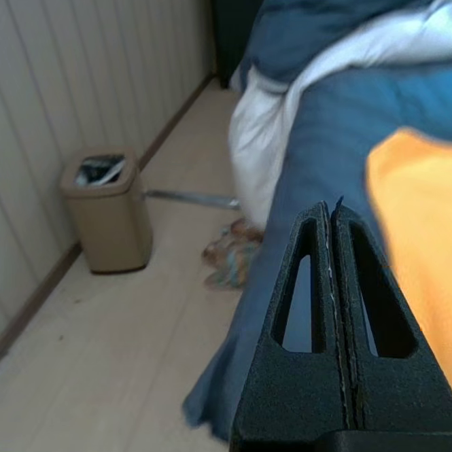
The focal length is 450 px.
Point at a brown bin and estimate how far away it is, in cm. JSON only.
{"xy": [107, 206], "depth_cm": 103.8}
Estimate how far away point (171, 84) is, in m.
1.687
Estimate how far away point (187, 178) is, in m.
1.496
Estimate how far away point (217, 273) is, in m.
1.165
